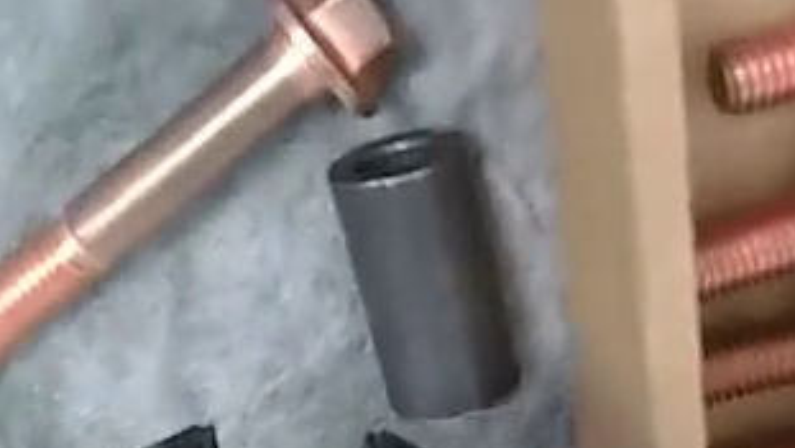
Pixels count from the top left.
How long would the short black sleeve be if I held it up to a ruler?

3.7 centimetres

Determine the physical width of the short black sleeve.

1.8 centimetres

How much distance lies between the loose copper bolt located at (164, 180) and the cardboard box located at (612, 180), point to point?

5.3 centimetres

